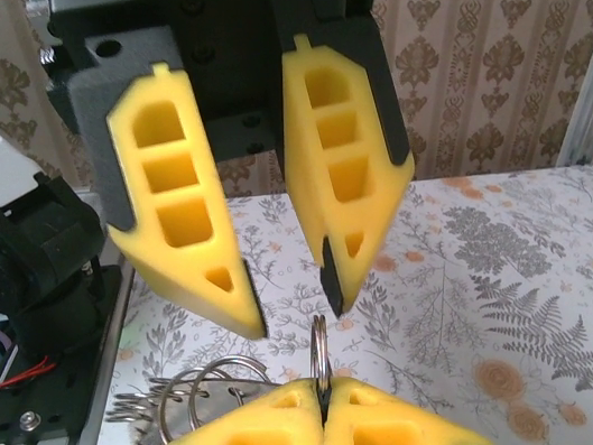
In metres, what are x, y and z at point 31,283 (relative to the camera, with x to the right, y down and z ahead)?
(-0.189, 0.043, 0.319)

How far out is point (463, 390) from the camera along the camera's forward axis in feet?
1.14

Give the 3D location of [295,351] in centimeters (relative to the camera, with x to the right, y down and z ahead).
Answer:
(-0.1, 11.6, 39.1)

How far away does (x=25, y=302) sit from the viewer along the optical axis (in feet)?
1.08

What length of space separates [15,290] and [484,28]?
666 mm

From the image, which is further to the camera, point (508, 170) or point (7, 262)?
point (508, 170)

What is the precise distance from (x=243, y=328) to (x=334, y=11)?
0.08 metres

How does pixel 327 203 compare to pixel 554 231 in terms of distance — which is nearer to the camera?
pixel 327 203

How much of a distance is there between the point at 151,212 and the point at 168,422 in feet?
0.95

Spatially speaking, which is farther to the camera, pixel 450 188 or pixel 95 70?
pixel 450 188

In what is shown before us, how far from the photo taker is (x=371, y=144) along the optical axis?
0.350 feet

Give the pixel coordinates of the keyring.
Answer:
(320, 352)

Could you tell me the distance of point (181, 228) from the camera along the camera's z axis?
104mm

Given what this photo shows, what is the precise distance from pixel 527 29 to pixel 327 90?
683mm

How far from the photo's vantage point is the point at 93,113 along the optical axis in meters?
0.10

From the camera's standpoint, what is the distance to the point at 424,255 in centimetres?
50.3

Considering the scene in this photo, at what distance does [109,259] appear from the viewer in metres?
0.51

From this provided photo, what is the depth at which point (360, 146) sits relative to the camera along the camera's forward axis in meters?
0.11
